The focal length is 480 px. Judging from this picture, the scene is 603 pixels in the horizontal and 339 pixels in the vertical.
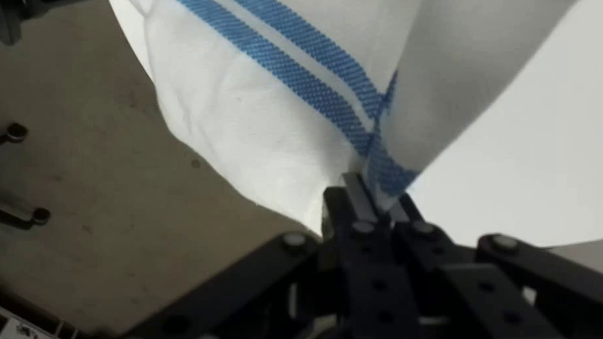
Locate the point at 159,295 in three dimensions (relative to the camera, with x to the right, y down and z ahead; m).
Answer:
(-0.599, 0.530, 2.022)

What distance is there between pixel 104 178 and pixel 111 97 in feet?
1.126

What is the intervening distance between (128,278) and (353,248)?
2033 millimetres

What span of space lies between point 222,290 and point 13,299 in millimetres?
2328

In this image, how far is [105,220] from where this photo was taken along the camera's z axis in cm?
174.8

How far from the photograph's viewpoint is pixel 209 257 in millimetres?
1835

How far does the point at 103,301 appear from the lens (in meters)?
2.085

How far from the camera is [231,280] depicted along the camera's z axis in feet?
0.350

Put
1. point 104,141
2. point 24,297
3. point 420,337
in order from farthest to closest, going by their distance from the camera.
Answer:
1. point 24,297
2. point 104,141
3. point 420,337

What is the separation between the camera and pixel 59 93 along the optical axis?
139.5cm

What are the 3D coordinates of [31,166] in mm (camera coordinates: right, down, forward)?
(-914, -9, 1589)

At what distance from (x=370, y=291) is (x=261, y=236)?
166.0 centimetres

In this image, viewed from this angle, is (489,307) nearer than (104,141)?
Yes

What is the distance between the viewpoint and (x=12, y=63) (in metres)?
1.336

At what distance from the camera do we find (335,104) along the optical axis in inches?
7.02

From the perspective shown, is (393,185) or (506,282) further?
(393,185)

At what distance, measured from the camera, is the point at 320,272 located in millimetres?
123

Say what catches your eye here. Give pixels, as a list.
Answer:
- towel (272, 58)
